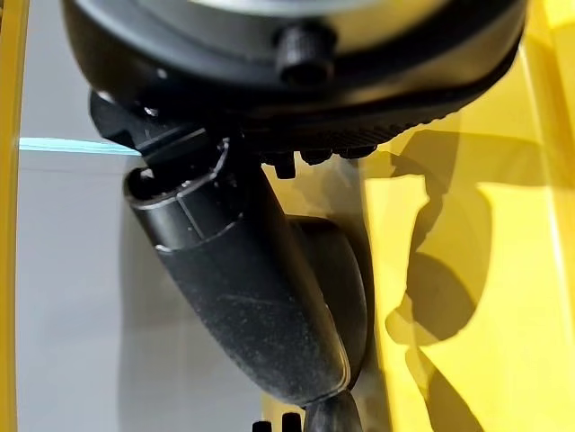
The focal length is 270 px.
### For this image, is the spot at (x=549, y=128) less than 2 in away from the camera? Write 1 for yes and 0 for no.
0

### For this image, is the spot at (x=448, y=416) less than 7 in away from the camera? Write 1 for yes and 0 for no.
1

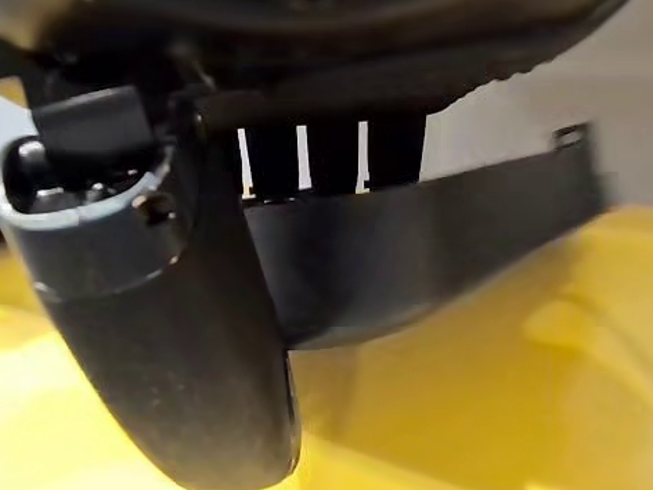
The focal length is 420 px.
### For this image, is the spot at (x=208, y=122) less than 2 in away from the camera? Write 1 for yes and 0 for no.
0

### For this image, is the spot at (x=356, y=82) less than 1.2 in away from the camera? Write 1 for yes and 0 for no.
0

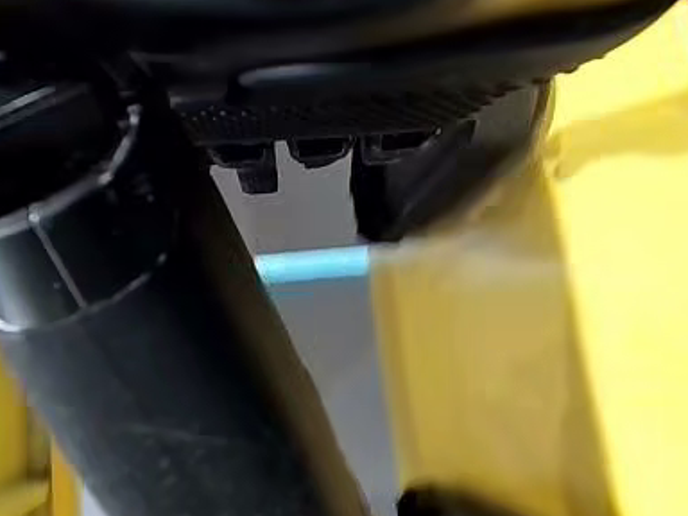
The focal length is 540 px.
### For this image, is the spot at (x=393, y=31) less than 1.1 in away from the camera? Write 1 for yes and 0 for no.
0

### For this image, is the spot at (x=135, y=339) less than 6.2 in away from the camera? Write 1 for yes and 0 for no.
1

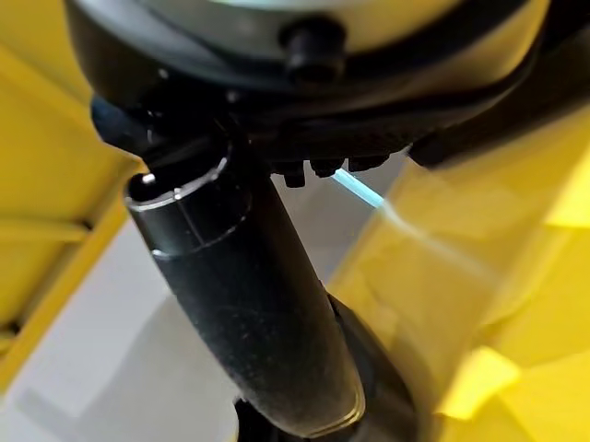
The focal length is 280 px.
### For this image, is the spot at (x=206, y=334) less than 7 in away from the camera? Write 1 for yes and 0 for no.
1

### For this image, is the spot at (x=581, y=339) less than 3.7 in away from the camera? Write 1 for yes and 0 for no.
0

